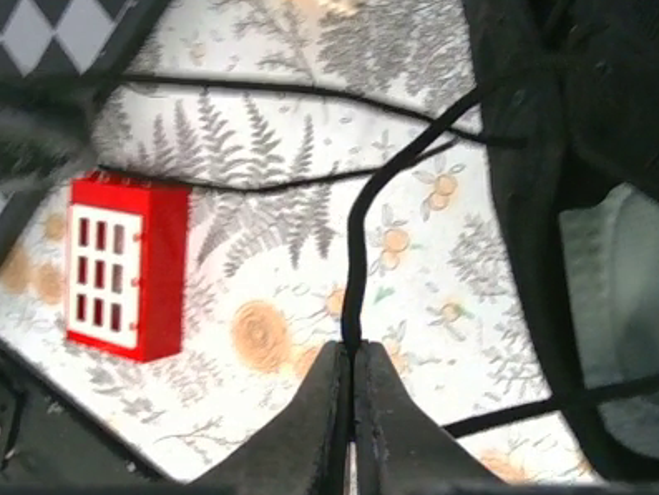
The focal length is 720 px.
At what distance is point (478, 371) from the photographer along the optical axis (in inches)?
12.86

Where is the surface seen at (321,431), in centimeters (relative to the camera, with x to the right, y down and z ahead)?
(-0.1, 2.4, 9.4)

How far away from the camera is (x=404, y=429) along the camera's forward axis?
0.309 feet

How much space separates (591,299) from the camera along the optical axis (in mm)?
227

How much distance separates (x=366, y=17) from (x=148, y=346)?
20.9 centimetres

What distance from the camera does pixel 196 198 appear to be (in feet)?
1.341

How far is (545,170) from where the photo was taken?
200 mm

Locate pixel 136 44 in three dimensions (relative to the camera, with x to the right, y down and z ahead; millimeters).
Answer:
(-108, -115, 412)

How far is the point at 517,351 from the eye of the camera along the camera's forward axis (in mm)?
316

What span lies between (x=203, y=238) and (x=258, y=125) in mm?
73

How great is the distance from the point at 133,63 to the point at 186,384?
0.190 meters

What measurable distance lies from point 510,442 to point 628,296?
0.119 metres

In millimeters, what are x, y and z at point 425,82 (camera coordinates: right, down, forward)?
(44, -75, 329)

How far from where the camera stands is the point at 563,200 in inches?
8.92

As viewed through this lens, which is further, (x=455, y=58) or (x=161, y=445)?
(x=161, y=445)

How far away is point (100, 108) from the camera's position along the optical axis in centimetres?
43.9

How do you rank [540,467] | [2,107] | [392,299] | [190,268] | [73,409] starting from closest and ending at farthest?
[2,107]
[540,467]
[392,299]
[190,268]
[73,409]

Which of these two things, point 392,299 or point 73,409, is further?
point 73,409

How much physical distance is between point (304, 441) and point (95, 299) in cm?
34.4

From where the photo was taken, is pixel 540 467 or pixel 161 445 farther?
pixel 161 445

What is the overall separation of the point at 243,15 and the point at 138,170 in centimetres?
11.3

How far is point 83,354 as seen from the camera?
47.0cm

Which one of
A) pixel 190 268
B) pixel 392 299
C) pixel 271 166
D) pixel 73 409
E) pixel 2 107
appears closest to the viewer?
pixel 2 107
